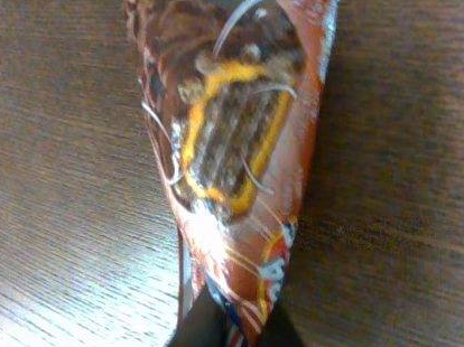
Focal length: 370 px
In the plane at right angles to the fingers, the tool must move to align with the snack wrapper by 0.1 cm left and 6.7 cm up.
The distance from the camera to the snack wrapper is 7.2 cm.
